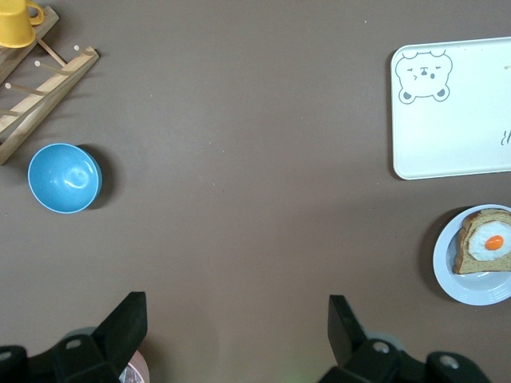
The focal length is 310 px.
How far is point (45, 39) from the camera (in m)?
0.601
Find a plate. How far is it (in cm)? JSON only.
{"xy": [451, 87], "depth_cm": 62.6}
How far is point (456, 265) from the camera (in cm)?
66.0
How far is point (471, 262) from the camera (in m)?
0.644
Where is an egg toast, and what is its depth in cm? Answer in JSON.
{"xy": [483, 247], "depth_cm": 62.8}
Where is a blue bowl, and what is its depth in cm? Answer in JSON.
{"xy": [65, 175], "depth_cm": 61.9}
